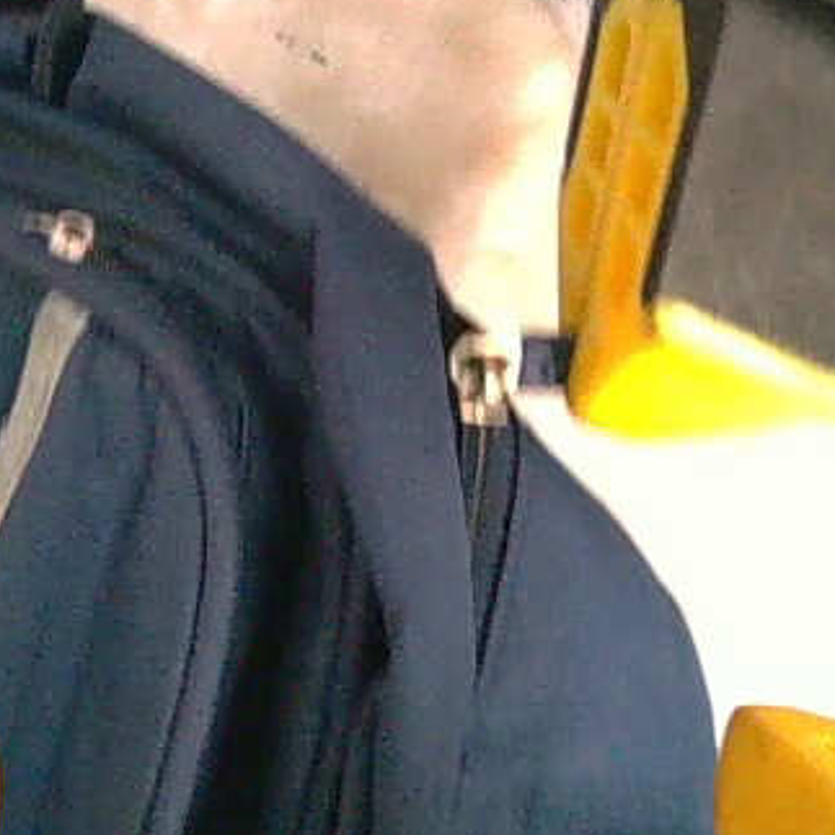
### To slide the grey strip located at [60, 321] to the horizontal centre of the photo, which way should it move, right or left?
right

### To tow the grey strip located at [60, 321] toward the nearer side edge of the picture, do you pull it right?
no

